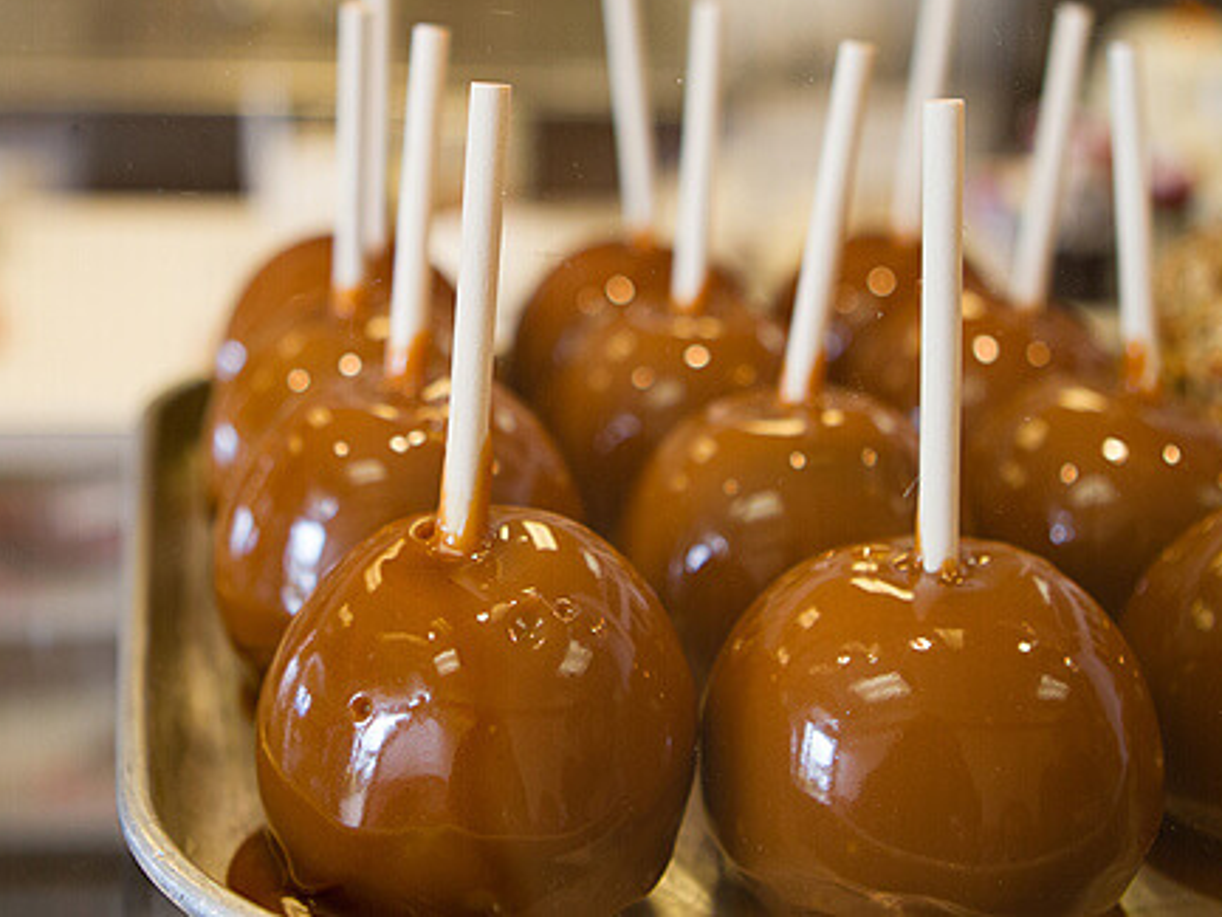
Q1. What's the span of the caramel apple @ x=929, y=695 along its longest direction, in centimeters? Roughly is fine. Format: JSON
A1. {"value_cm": 15}

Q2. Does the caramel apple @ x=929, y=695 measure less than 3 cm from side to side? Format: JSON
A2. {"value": false}

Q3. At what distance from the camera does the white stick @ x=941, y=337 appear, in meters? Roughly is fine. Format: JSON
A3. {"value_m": 0.50}

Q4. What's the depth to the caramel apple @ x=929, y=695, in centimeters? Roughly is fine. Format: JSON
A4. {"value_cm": 50}

